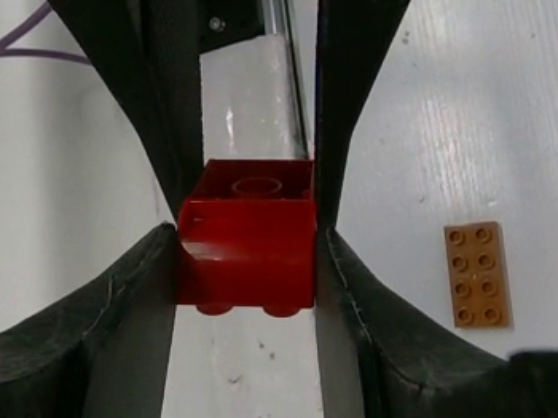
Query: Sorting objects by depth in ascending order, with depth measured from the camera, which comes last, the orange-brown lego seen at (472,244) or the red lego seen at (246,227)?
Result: The orange-brown lego.
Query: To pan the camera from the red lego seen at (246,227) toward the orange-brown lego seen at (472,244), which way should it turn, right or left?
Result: Right.
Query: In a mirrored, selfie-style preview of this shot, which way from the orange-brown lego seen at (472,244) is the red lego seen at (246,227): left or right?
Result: Right.
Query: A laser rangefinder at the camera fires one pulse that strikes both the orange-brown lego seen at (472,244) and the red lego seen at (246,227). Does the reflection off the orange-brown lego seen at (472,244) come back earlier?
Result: No.
